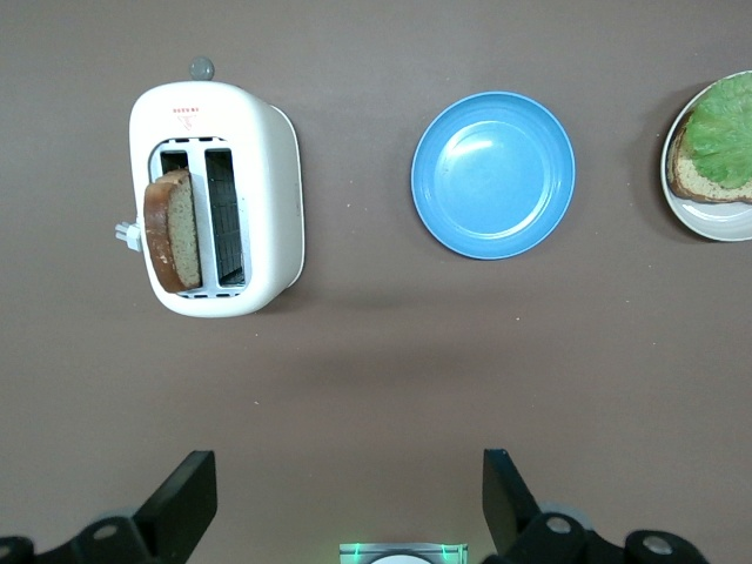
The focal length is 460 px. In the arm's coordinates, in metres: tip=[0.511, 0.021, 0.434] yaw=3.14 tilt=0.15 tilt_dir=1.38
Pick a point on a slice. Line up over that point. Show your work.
Slice: pixel (168, 199)
Spot straight below the gripper: (381, 254)
Gap right in the picture ~ -0.171 m
Gap up in the picture ~ 0.085 m
Picture right, in the arm's axes = (cos(yaw), sin(yaw)) = (cos(3.14), sin(3.14)) = (-1.000, 0.002)
Picture up, in the arm's axes = (-sin(yaw), cos(yaw)) = (-0.002, -1.000)
Move = gap right * picture right + gap up * picture up = -0.171 * (-1.000, 0.002) + 0.085 * (-0.002, -1.000) = (0.171, -0.085) m
Goal = tip + move = (0.511, 0.021) + (0.171, -0.085) = (0.682, -0.064) m
Distance to move = sqrt(0.171**2 + (-0.085)**2) = 0.191 m
Lined up before moving (within 0.02 m)? 0.191 >= 0.02, so no
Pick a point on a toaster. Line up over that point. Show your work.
Toaster: pixel (207, 128)
Spot straight below the gripper: (381, 254)
Gap right in the picture ~ -0.148 m
Gap up in the picture ~ 0.145 m
Picture right, in the arm's axes = (cos(yaw), sin(yaw)) = (cos(3.14), sin(3.14)) = (-1.000, 0.002)
Picture up, in the arm's axes = (-sin(yaw), cos(yaw)) = (-0.002, -1.000)
Move = gap right * picture right + gap up * picture up = -0.148 * (-1.000, 0.002) + 0.145 * (-0.002, -1.000) = (0.148, -0.145) m
Goal = tip + move = (0.511, 0.021) + (0.148, -0.145) = (0.659, -0.124) m
Distance to move = sqrt(0.148**2 + (-0.145)**2) = 0.207 m
Lined up before moving (within 0.02 m)? 0.207 >= 0.02, so no
